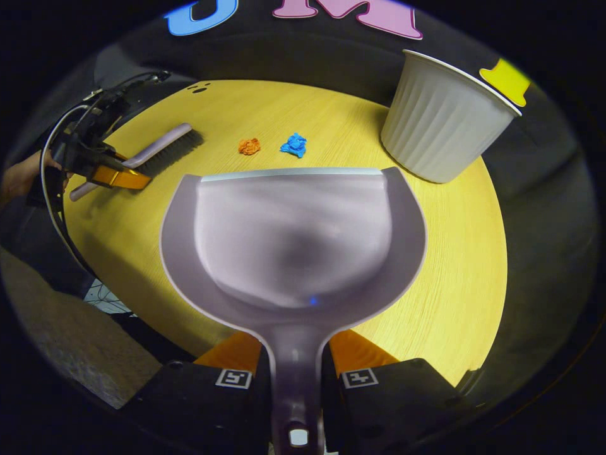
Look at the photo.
> In three-dimensional space, how far apart are the orange scrap at (249, 146) and the spot at (435, 287)?
Options: 15.3 inches | 25.2 inches
15.3 inches
> Next: the blue scrap at (295, 145) or the ribbed white bin at (440, 121), which is closer to the camera?
Options: the ribbed white bin | the blue scrap
the ribbed white bin
> Now find how far the spot at (288, 145) is from the dustpan at (295, 241).
Options: 23.6 inches | 9.1 inches | 14.6 inches | 5.6 inches
9.1 inches
> Which of the spot at (435, 287) or the dustpan at (295, 241) is the shorter distance from the camera?
Options: the dustpan at (295, 241) | the spot at (435, 287)
the dustpan at (295, 241)
> The spot at (255, 321) closer than the orange scrap at (249, 146)?
Options: Yes | No
Yes
> the depth at the spot at (430, 305)?
Options: 3.6 inches | 8.7 inches | 5.6 inches
8.7 inches
